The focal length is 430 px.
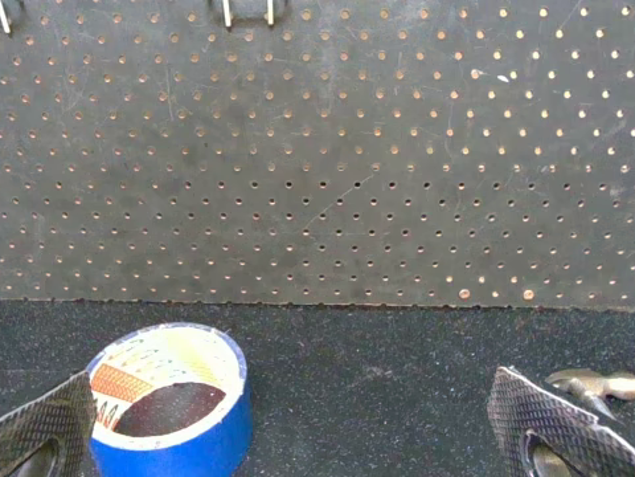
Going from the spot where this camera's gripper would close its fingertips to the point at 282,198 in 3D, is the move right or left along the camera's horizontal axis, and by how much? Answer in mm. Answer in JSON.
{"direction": "left", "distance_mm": 22}

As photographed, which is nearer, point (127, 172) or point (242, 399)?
point (242, 399)

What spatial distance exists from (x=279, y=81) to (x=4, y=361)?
0.930 feet

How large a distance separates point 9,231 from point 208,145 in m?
0.185

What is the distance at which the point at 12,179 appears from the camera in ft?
1.066

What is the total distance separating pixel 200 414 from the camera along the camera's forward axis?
0.269m

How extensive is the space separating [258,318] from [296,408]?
93 millimetres

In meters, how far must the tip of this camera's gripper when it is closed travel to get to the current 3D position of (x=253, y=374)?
0.211

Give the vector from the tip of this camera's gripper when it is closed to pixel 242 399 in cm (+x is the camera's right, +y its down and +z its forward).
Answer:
(-3.6, 5.7, 13.7)

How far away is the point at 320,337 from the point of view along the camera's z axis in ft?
1.086

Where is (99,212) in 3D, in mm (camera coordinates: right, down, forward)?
(-173, -21, 334)

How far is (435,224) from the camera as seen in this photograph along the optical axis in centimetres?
33.7

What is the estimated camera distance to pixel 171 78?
300mm

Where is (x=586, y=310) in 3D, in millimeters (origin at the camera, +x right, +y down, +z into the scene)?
(219, 59, 364)

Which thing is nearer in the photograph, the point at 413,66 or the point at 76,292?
the point at 413,66

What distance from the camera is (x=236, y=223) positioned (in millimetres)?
337

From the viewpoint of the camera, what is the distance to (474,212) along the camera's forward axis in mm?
333

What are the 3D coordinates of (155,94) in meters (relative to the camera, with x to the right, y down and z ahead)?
(-0.116, -0.102, 0.303)

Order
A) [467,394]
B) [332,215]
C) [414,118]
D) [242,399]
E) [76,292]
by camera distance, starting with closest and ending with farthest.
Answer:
[242,399]
[467,394]
[414,118]
[332,215]
[76,292]

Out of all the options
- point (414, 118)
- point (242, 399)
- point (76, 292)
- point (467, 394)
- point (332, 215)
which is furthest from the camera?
point (76, 292)

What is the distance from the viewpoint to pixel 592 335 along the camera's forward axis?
1.108 feet

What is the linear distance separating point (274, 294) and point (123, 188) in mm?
146

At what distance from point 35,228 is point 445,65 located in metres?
0.336

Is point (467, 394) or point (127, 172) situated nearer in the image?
point (467, 394)

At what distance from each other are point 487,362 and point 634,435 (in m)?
0.259

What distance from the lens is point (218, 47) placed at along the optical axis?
292mm

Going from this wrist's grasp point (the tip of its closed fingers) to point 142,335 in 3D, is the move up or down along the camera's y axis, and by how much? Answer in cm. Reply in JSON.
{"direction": "down", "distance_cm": 2.8}
